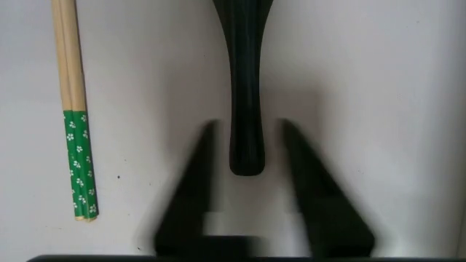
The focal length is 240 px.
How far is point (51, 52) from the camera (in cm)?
16.8
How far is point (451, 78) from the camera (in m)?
0.151
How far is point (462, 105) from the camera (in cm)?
15.1
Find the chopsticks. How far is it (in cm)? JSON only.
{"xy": [73, 109], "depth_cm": 16.4}
